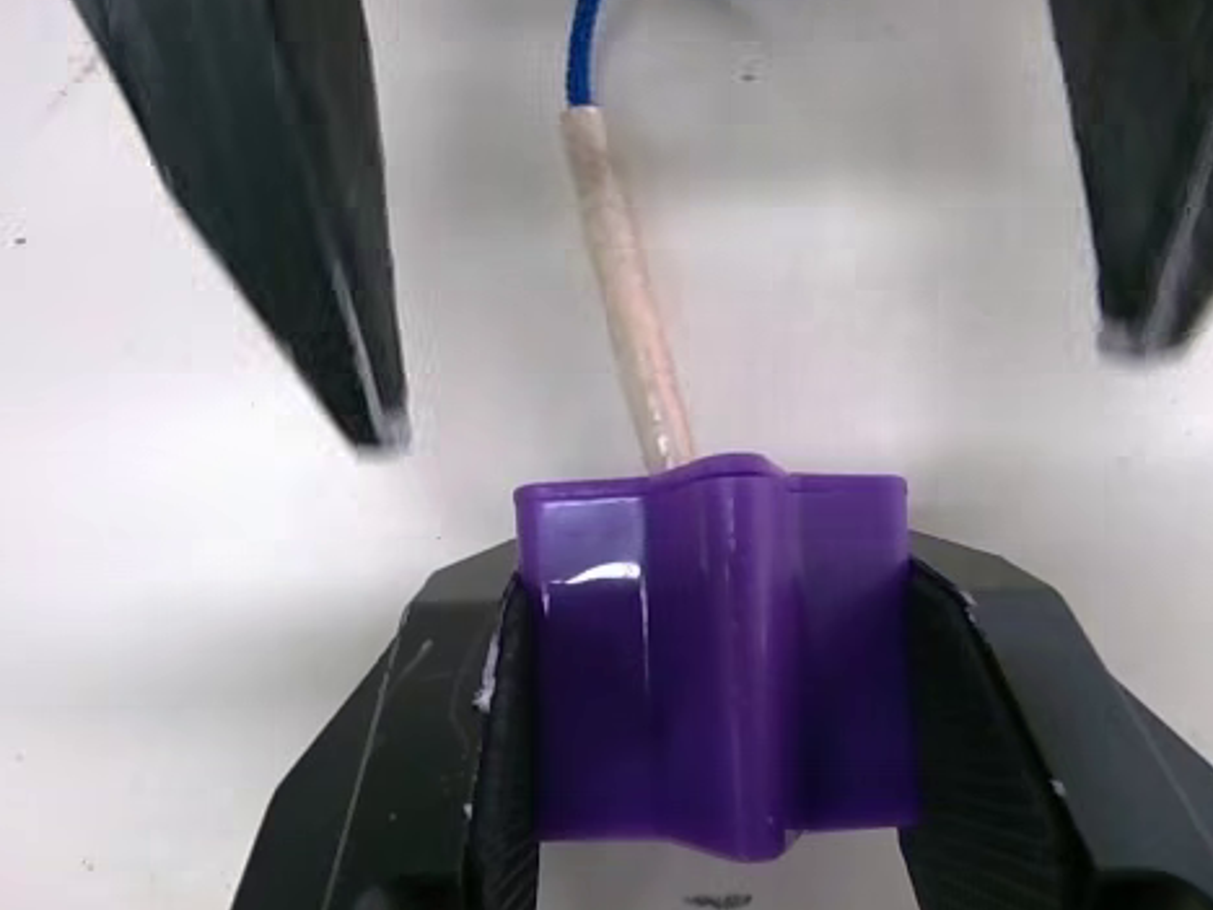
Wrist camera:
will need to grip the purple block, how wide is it 0.029 m
